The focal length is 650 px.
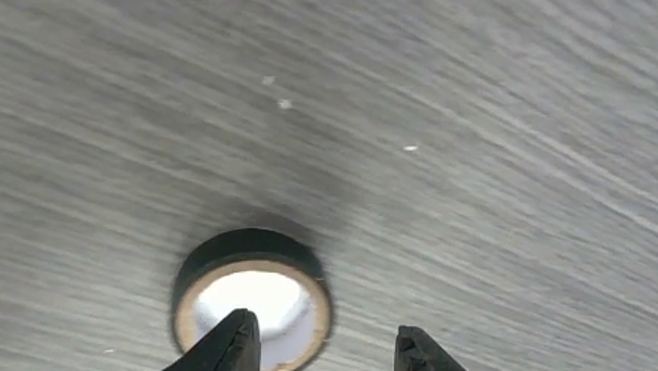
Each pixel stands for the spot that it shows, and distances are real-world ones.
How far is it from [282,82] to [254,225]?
37mm

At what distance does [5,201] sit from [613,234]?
159mm

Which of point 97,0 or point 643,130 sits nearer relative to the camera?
point 97,0

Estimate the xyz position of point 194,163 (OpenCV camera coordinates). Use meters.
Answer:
(-0.031, -0.005, 0.152)

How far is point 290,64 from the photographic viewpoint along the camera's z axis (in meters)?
0.146

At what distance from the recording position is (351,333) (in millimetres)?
182

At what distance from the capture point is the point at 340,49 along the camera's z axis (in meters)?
0.146

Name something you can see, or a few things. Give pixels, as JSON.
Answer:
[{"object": "small black tape roll", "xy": [251, 304]}]

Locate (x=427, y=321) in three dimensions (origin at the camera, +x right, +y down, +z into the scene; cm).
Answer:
(2.9, 4.0, 18.5)

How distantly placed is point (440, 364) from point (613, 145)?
92mm

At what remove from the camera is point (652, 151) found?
17.1 cm

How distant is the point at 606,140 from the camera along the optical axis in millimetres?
168

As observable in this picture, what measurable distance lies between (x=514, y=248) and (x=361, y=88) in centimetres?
6.5

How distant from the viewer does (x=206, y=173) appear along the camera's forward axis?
0.153 m

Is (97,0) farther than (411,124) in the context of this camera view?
No

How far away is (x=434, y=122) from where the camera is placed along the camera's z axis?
157mm

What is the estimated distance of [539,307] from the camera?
0.189 metres

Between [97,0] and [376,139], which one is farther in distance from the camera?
[376,139]
